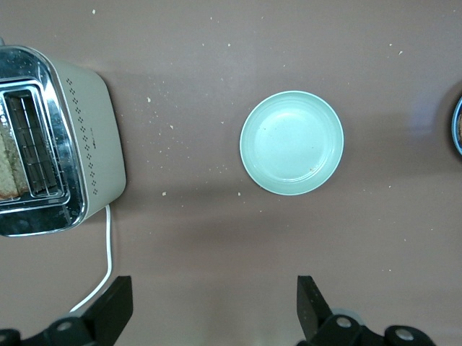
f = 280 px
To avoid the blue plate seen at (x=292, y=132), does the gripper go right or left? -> left
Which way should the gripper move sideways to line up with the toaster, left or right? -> left
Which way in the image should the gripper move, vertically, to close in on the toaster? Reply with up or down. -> up
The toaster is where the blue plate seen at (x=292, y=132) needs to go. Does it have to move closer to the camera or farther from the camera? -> closer
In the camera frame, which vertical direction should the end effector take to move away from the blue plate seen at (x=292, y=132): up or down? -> down
